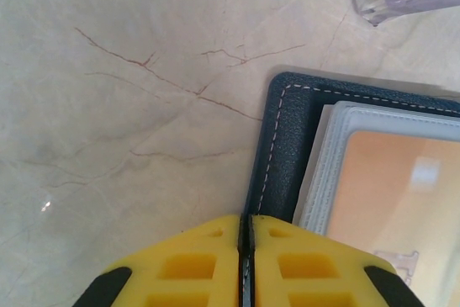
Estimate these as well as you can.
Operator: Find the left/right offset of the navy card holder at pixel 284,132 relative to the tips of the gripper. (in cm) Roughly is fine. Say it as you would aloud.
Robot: Right one centimetre
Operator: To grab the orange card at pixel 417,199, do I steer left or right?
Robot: Right
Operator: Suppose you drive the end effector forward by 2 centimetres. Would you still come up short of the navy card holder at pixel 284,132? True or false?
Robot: False
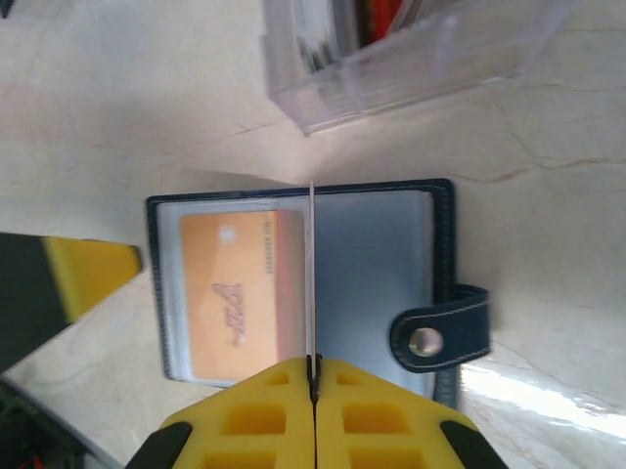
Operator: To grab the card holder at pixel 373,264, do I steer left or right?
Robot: Right
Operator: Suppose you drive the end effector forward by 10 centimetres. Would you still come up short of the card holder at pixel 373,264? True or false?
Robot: False
